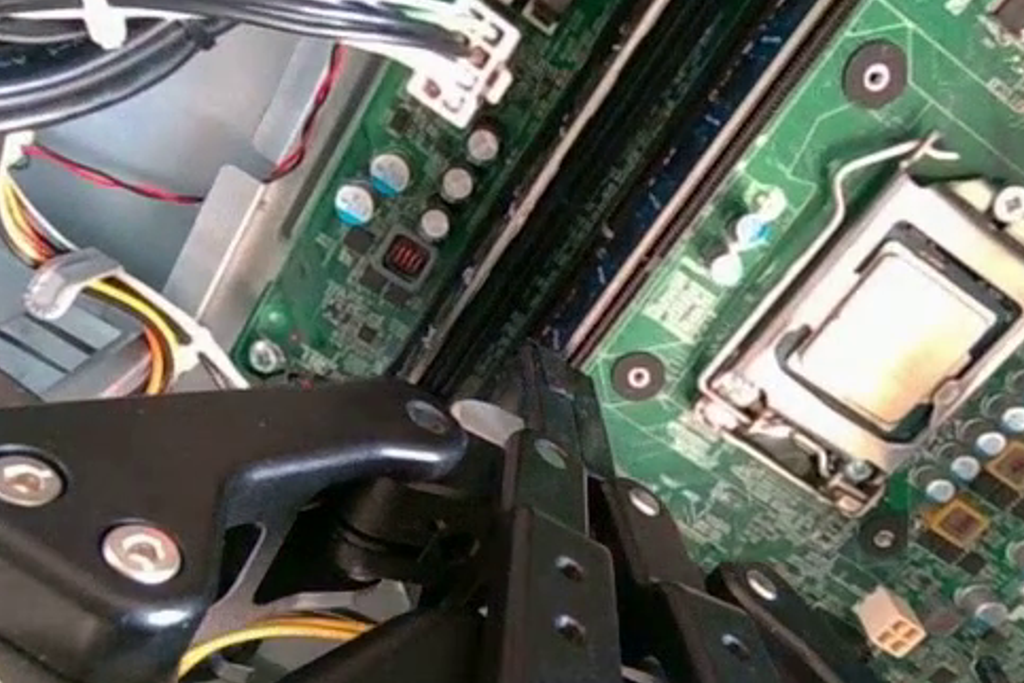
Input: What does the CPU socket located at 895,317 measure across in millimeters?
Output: 67
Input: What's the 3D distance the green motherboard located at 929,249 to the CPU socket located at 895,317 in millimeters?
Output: 15
